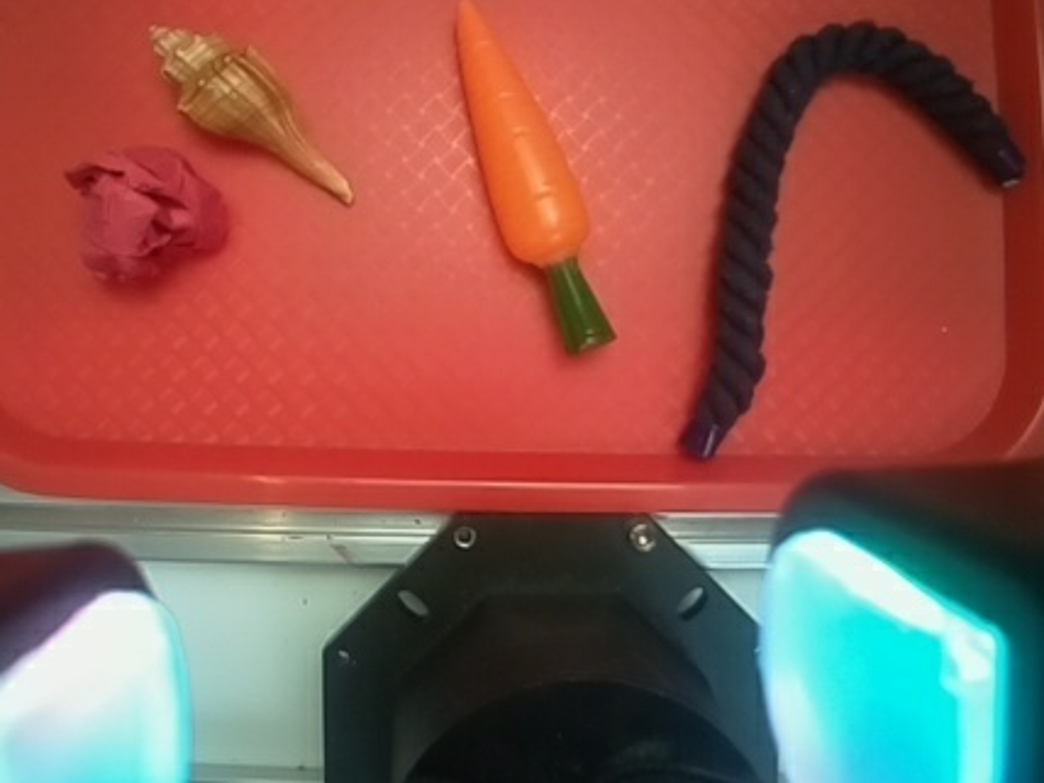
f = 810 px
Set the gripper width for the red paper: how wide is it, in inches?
1.8 inches

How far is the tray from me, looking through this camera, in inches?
Maybe 11.3 inches.

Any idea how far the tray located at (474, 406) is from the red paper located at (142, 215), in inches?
Estimated: 5.0 inches.

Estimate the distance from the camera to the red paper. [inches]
9.8 inches, roughly.

